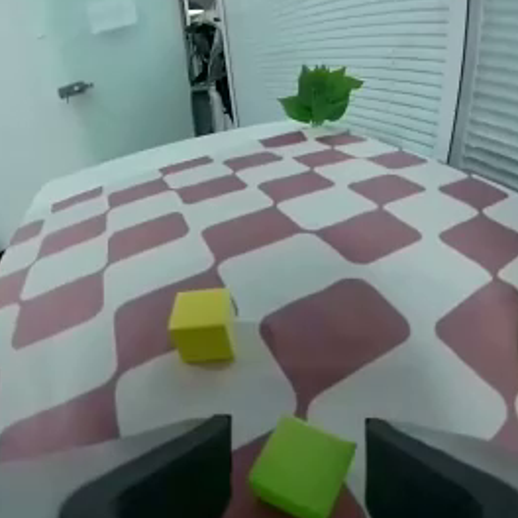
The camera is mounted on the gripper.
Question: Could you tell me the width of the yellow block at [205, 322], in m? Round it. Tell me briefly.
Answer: 0.03 m wide.

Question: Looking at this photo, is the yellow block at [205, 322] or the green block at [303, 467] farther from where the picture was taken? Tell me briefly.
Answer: The yellow block is further.

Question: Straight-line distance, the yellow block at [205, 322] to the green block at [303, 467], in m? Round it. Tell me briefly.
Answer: ~0.09 m

